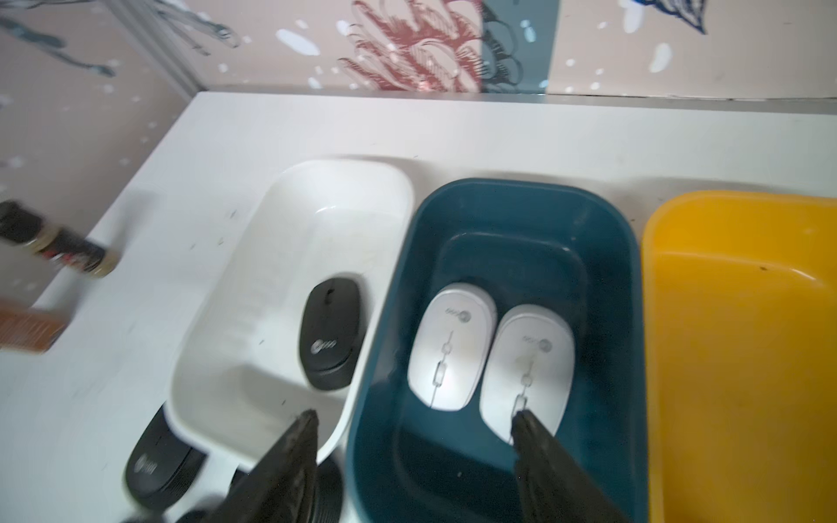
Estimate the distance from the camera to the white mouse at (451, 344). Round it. Approx. 23 cm
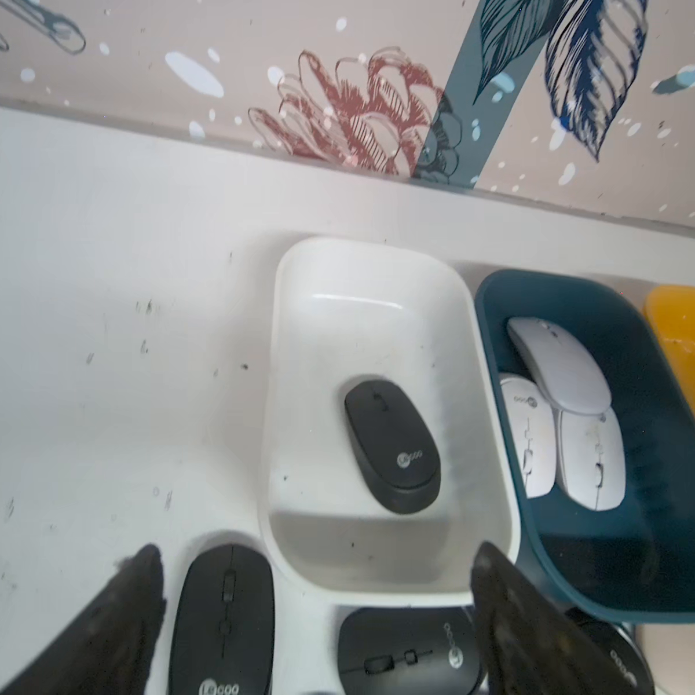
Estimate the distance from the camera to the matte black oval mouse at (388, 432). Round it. Approx. 29 cm
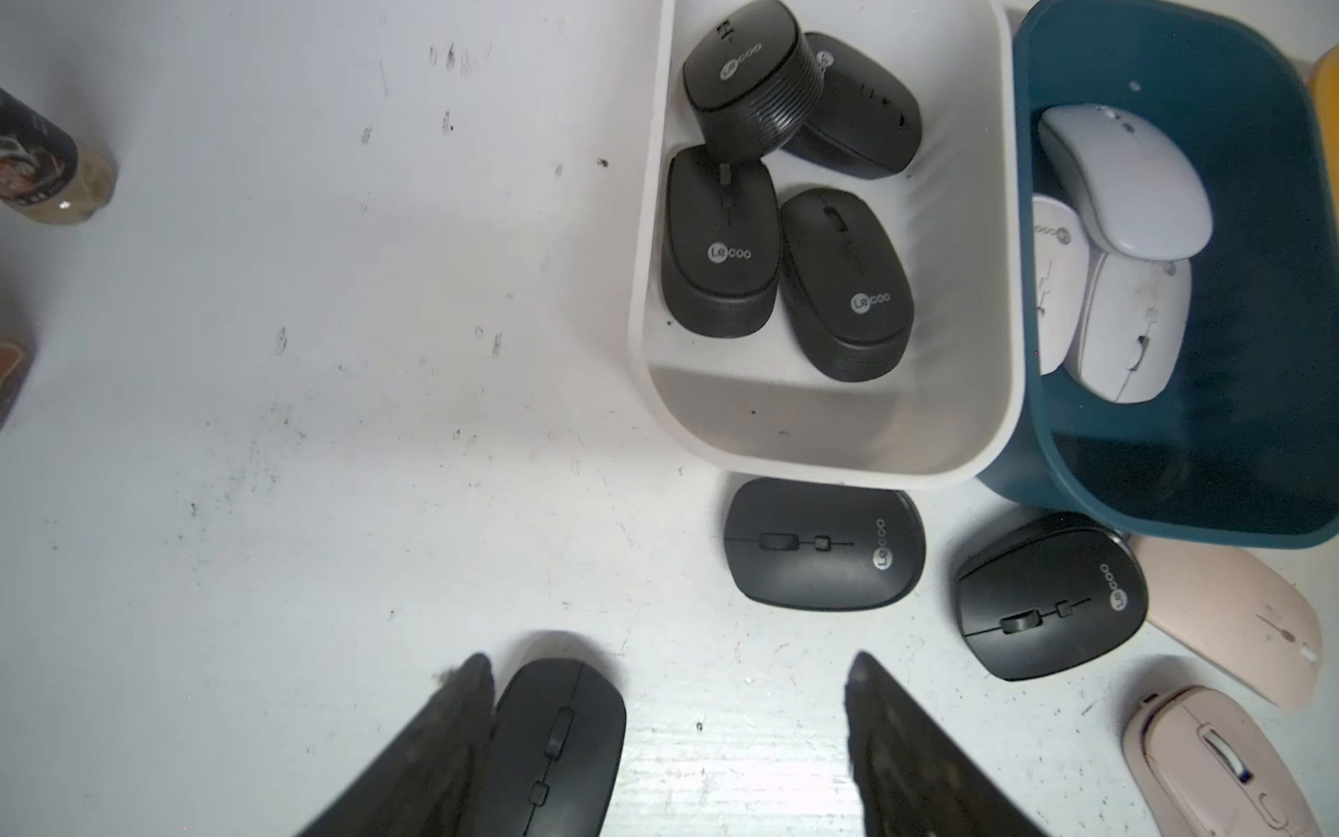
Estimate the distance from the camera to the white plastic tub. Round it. Approx. 24 cm
